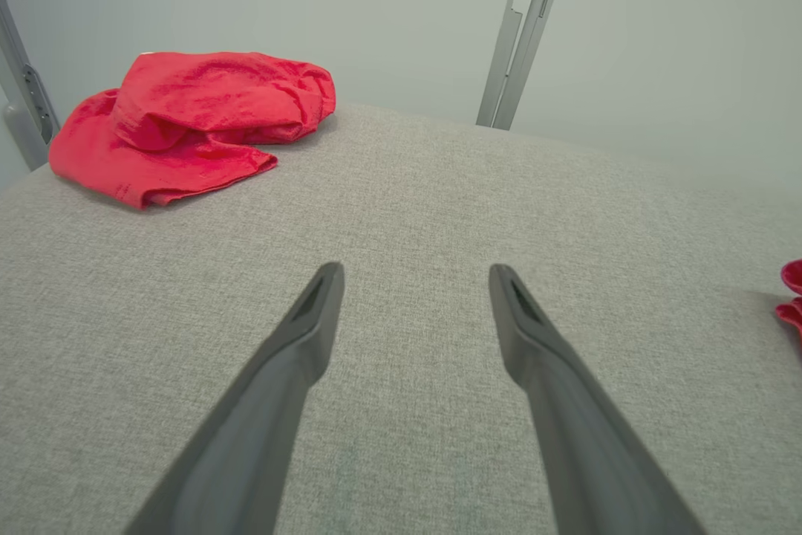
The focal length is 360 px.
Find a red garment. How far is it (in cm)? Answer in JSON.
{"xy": [153, 142], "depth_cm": 27.0}
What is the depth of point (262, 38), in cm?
69.5
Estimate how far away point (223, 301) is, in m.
0.197
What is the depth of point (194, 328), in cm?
18.5
